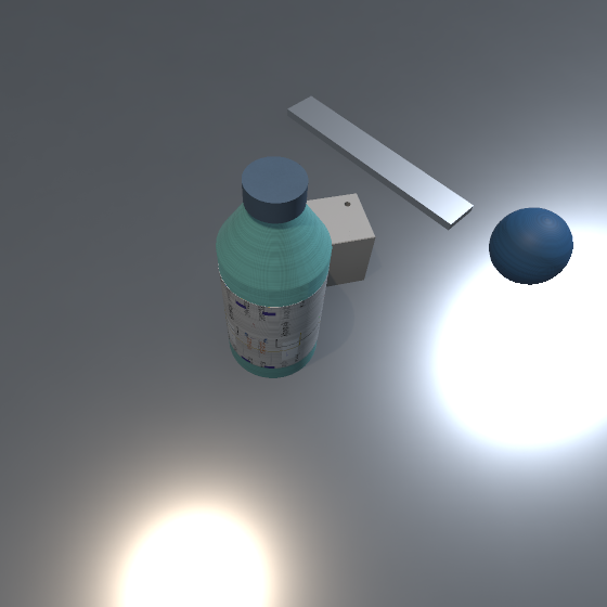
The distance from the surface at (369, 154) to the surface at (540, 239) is 0.172 meters.
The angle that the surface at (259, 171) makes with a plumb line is 90°.
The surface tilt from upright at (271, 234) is 31°.
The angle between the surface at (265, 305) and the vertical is 1°.
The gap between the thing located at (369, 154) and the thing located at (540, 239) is 0.035 meters.
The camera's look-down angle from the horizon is 57°.
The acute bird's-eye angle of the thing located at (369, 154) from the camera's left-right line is 46°.
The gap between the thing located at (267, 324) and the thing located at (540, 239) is 0.140 meters.
